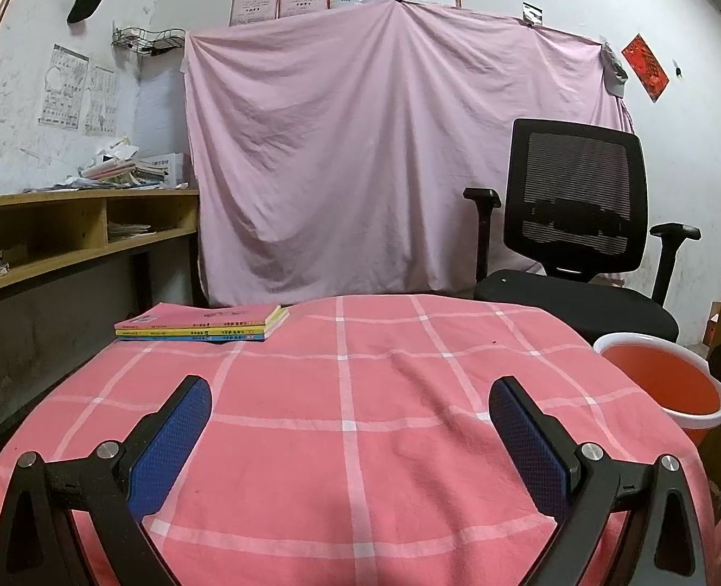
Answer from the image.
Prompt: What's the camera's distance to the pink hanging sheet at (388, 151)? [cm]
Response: about 109.8 centimeters

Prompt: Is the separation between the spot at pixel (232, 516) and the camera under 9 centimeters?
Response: no

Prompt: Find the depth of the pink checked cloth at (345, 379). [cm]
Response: about 28.4 centimeters

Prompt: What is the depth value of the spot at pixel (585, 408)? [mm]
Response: about 222 millimeters

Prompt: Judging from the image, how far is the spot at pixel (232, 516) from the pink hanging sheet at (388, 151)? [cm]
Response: about 115.2 centimeters

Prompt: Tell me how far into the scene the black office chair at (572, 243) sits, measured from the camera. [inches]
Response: about 34.1 inches

